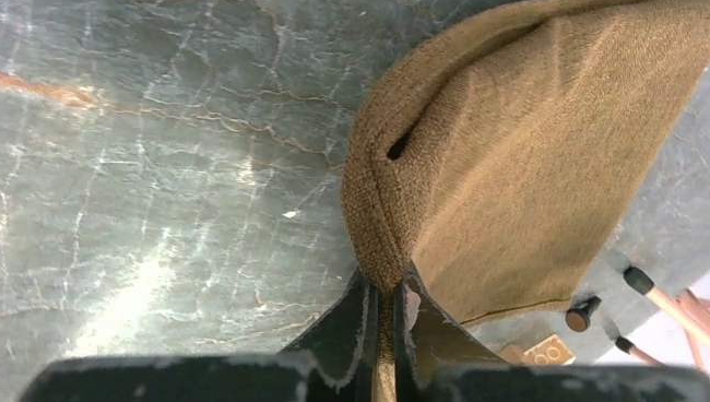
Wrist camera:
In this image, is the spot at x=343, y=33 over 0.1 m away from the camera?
Yes.

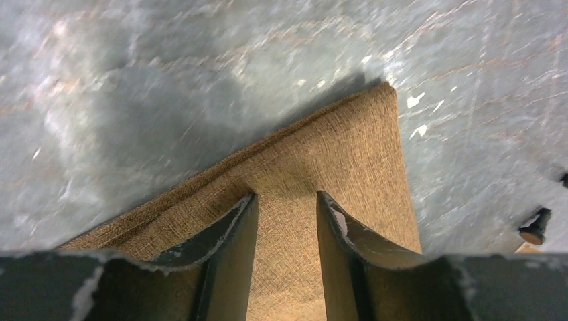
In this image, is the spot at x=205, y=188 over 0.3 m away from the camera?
No.

